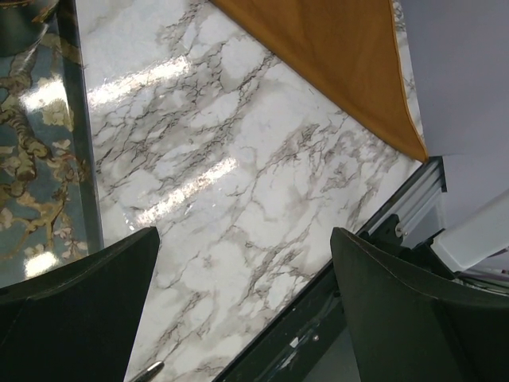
the patterned tray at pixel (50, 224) from gripper fingertips = 206 millimeters
